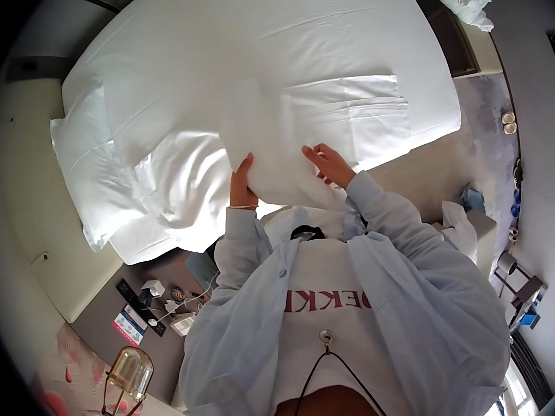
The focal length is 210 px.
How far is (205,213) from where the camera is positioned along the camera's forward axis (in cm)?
79.1

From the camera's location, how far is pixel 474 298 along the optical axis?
13.8 cm

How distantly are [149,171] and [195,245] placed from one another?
37.1cm

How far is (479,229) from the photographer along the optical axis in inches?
32.95

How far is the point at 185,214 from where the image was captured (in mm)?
804

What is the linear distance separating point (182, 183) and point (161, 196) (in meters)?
0.123

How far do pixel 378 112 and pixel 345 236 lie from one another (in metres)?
0.492

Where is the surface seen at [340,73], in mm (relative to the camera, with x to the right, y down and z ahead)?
(204, -462, 600)

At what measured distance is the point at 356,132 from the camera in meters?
0.662

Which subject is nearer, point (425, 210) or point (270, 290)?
point (270, 290)

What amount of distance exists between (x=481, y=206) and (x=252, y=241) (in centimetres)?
185.2

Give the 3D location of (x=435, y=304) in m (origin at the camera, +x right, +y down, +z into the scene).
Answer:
(0.152, 0.097, 0.150)

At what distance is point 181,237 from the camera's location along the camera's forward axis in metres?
0.851

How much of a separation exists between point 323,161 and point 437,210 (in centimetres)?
137.7

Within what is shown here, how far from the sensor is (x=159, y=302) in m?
1.087

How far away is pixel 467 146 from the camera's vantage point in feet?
3.605

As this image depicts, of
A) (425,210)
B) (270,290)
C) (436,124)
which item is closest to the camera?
(270,290)

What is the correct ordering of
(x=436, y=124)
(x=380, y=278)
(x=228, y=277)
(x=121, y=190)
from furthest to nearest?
(x=121, y=190), (x=436, y=124), (x=228, y=277), (x=380, y=278)

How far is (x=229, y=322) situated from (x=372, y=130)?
70.7 centimetres

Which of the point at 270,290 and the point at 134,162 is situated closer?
the point at 270,290

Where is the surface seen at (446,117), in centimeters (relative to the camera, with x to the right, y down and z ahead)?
(68.6, -37.7, 61.0)

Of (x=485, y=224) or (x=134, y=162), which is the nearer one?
(x=134, y=162)

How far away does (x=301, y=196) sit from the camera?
0.417 m
